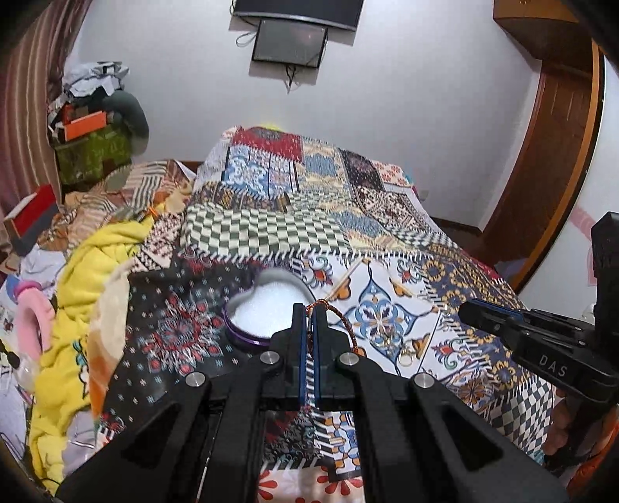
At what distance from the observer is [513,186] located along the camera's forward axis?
58.94 inches

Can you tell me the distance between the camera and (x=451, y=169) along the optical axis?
64.55 inches

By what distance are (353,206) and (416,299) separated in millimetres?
310

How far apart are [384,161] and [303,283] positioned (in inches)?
62.50

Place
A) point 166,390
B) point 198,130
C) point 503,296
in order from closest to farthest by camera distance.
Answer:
point 166,390
point 503,296
point 198,130

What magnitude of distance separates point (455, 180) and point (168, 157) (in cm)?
226.3

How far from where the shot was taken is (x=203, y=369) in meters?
0.188

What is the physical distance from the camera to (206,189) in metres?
0.507

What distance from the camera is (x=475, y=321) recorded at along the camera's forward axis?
139mm

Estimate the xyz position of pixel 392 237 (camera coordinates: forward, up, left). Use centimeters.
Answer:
(44.2, 2.7, -15.9)

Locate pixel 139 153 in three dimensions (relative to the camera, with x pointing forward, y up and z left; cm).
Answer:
(131.6, 71.2, 123.8)

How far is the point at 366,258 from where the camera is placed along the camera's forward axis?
341 mm

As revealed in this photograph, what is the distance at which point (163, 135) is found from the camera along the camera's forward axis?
4.204 feet

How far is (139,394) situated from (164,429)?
0.175 metres

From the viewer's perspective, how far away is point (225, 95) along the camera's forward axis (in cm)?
119.8

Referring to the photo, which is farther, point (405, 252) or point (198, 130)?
point (198, 130)

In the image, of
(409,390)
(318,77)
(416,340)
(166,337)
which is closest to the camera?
(409,390)

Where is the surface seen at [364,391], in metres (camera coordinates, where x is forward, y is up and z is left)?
(0.063, -0.043, -0.017)

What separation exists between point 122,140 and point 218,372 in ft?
5.565

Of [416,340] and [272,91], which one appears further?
[272,91]

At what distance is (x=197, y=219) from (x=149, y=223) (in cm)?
22.2

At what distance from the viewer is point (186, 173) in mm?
872

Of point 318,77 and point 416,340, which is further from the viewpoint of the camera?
point 318,77
